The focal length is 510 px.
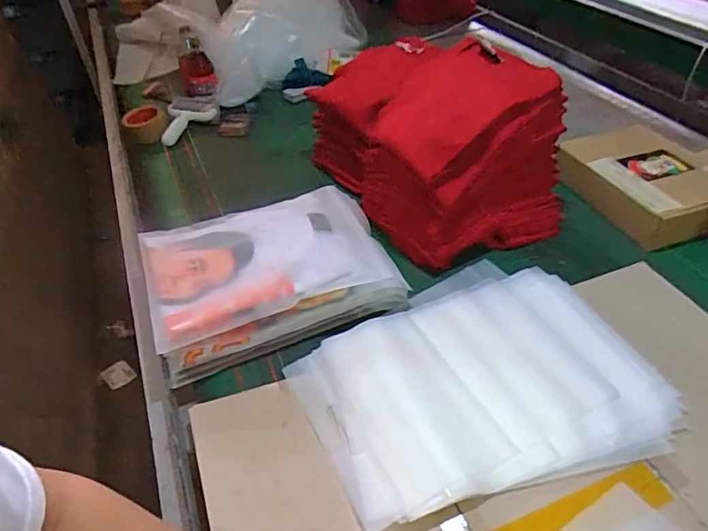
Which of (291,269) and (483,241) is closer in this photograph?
(291,269)

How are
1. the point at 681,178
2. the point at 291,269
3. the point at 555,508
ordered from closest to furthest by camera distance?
the point at 555,508 → the point at 291,269 → the point at 681,178

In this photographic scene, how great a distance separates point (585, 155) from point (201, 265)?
858 millimetres

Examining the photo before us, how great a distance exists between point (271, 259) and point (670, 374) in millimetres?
608

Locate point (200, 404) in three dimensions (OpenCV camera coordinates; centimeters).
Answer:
(-19.8, 17.9, 66.4)

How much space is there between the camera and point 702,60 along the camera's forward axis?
1901 millimetres

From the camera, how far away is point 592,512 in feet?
1.840

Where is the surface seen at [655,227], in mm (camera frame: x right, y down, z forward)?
(516, -66, 880)

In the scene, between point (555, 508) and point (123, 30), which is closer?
point (555, 508)

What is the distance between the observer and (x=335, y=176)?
1.057 metres

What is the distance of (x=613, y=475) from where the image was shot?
0.590 metres

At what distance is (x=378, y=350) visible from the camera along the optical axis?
70.4 centimetres

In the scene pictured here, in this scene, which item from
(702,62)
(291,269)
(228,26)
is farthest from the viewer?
(702,62)

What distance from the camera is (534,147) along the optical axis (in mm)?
856

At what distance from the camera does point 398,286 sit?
753 mm

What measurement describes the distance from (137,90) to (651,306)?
1.349m

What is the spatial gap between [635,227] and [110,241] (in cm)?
102.7

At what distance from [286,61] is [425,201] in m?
0.791

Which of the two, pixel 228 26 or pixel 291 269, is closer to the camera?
pixel 291 269

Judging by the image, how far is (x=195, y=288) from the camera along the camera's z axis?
72.7 cm

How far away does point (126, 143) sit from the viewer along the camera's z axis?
1.250 metres

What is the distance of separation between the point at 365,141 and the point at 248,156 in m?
0.437

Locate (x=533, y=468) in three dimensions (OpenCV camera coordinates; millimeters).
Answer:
(207, 234, 594)
